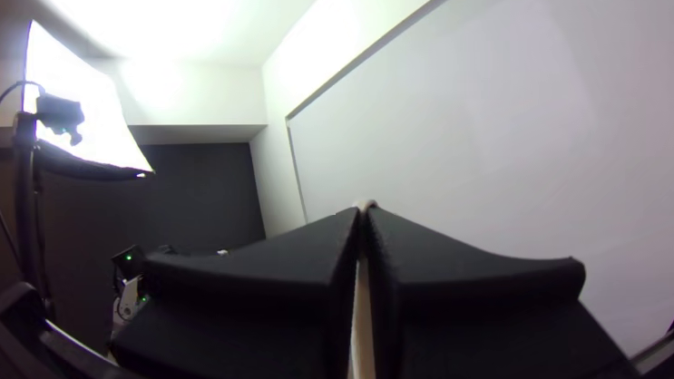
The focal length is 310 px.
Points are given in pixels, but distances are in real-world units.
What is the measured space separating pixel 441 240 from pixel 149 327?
5.8 centimetres

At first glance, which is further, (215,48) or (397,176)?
(215,48)

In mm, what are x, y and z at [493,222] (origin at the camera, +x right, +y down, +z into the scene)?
(393, 97, 720)

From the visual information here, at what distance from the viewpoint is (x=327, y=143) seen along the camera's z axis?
1.24 m

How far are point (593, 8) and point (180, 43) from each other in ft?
5.49

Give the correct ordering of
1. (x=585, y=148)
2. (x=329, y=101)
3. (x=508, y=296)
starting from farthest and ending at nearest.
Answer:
(x=329, y=101)
(x=585, y=148)
(x=508, y=296)

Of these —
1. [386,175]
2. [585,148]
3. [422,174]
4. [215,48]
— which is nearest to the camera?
[585,148]

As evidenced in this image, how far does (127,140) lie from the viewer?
1156mm

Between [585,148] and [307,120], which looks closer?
[585,148]

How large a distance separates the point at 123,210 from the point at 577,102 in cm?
208.4

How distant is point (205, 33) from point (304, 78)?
56.2cm

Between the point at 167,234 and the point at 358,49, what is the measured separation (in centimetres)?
149.0

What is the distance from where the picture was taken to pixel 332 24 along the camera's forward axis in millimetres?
1127

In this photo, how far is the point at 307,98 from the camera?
1327 mm

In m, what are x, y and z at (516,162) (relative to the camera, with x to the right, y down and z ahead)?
(0.421, -0.049, 0.647)

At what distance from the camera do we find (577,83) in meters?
0.49

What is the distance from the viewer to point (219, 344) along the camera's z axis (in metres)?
0.04

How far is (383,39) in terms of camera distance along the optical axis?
3.041 feet

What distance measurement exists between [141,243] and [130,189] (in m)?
0.32

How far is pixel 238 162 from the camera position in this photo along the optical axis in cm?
192.8

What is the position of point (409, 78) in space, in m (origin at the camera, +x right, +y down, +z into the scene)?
(0.215, -0.328, 0.867)

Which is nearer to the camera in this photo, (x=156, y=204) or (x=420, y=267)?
(x=420, y=267)

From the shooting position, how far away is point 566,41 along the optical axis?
482 millimetres
